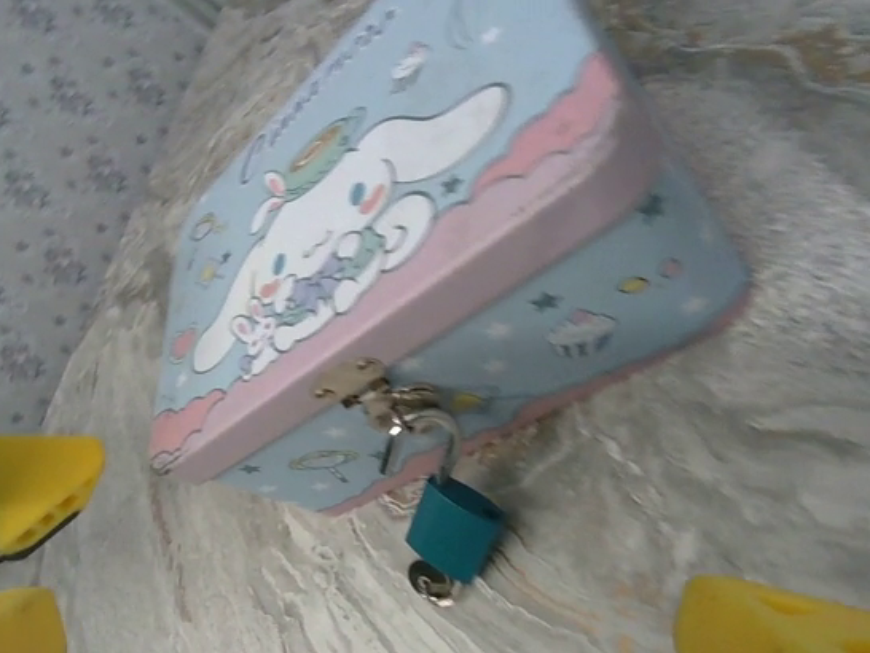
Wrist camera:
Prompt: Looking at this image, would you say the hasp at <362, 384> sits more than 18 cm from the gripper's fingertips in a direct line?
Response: no

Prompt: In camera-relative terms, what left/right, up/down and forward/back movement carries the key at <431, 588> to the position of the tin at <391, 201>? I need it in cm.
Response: left 1.4 cm / up 10.9 cm / back 3.8 cm

